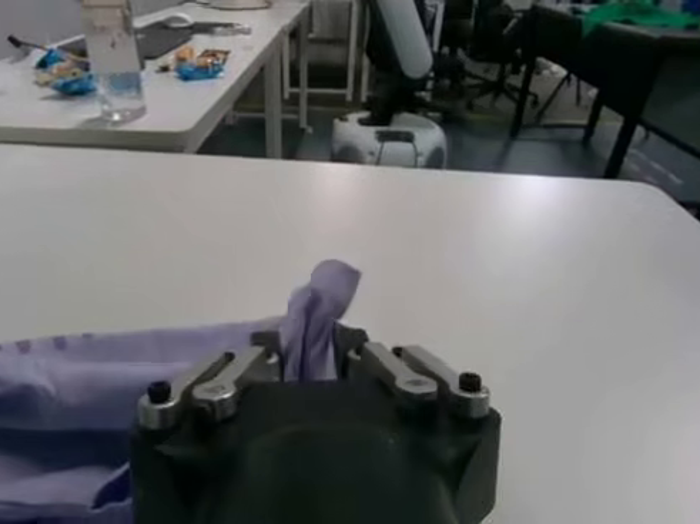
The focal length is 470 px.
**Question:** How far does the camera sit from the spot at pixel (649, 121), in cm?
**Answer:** 242.0

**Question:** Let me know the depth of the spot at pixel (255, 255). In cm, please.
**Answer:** 42.0

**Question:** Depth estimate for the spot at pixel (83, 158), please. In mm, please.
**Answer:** 571

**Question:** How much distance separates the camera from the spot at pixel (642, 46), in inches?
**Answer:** 71.9

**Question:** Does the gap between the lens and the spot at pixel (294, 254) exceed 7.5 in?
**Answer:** Yes.

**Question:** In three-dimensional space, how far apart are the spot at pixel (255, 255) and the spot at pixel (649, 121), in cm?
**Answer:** 261.7

